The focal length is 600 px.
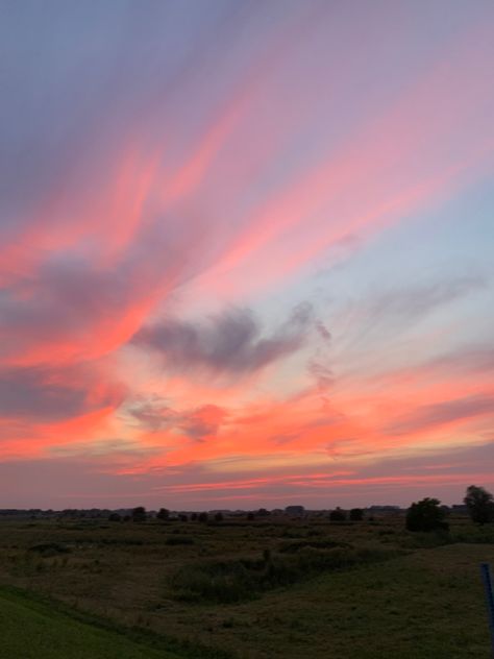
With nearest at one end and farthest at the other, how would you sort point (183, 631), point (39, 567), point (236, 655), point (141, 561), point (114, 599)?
point (236, 655), point (183, 631), point (114, 599), point (39, 567), point (141, 561)

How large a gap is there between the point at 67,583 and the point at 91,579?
10.9 ft

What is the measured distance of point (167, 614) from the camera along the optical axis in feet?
109

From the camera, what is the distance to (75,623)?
21.1m

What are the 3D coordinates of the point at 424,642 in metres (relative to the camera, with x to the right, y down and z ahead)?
(7.08, 12.49, 24.09)

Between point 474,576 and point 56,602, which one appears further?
point 474,576

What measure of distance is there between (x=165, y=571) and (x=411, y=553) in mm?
21315

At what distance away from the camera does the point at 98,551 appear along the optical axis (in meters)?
69.9

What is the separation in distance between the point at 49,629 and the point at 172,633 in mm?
9544

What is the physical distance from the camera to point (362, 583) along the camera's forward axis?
131 ft

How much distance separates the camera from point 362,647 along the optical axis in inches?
968

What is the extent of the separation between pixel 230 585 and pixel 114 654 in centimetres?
2766

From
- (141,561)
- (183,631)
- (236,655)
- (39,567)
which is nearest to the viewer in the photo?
(236,655)

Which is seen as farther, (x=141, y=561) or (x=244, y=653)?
(x=141, y=561)

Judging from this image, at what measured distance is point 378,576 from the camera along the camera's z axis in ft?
136

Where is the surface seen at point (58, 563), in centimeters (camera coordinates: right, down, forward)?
(-1696, 2110, 5450)

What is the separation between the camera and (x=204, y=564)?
49.5m

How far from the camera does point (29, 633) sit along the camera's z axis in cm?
1647

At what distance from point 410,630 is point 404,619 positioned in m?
2.47

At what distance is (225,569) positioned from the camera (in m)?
47.9

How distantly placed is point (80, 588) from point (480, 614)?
24795 millimetres

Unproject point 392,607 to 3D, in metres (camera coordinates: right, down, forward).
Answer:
(7.71, 14.74, 32.06)

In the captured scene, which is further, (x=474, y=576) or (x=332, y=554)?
(x=332, y=554)
